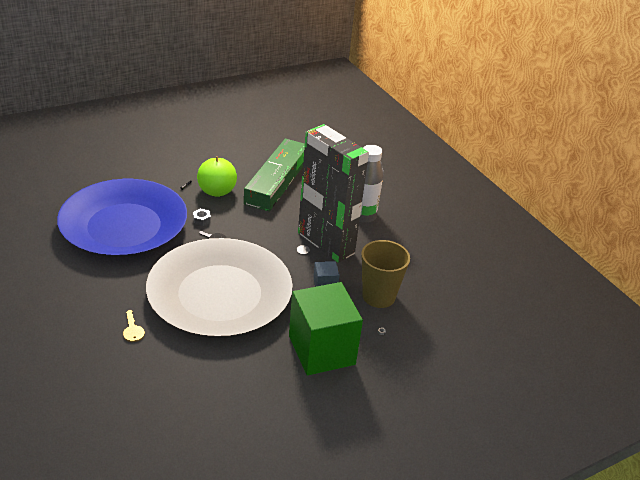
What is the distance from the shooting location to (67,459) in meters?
0.892

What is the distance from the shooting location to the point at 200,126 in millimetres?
1484

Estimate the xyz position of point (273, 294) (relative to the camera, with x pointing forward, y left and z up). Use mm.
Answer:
(1118, 67, -78)

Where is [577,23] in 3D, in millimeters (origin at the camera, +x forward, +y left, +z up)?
(1177, -389, 327)

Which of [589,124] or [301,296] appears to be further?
[589,124]

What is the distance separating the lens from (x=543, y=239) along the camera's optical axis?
1.290 meters

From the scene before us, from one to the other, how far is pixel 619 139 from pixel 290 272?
0.530 metres

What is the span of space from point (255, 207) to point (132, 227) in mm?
204

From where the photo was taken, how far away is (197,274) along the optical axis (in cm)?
115.0

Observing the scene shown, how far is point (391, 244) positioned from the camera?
1.125m

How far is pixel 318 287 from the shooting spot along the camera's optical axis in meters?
1.027

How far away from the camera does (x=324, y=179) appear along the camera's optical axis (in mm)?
1145

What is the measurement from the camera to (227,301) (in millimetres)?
1110

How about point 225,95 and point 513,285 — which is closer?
point 513,285

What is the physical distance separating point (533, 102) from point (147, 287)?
700 millimetres

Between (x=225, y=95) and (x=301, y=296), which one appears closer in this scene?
(x=301, y=296)

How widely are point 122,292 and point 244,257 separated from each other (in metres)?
0.186
